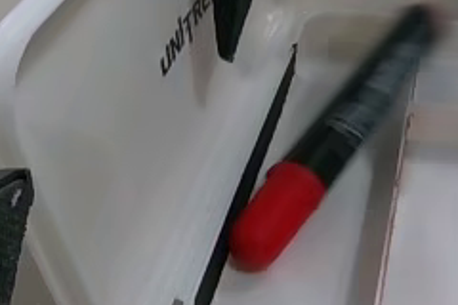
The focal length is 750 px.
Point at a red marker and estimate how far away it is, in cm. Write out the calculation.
Location: (334, 138)
Edge pixels: (313, 121), (355, 154)
Span in the image = sqrt((355 - 313)**2 + (154 - 121)**2) = 53 px
Real span ~ 1.6 cm
Depth = focal length * real span / span in the image = 750 * 1.6 / 53 = 22.6 cm
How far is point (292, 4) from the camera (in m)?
0.285
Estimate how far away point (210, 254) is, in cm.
19.6
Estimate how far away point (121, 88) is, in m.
0.161
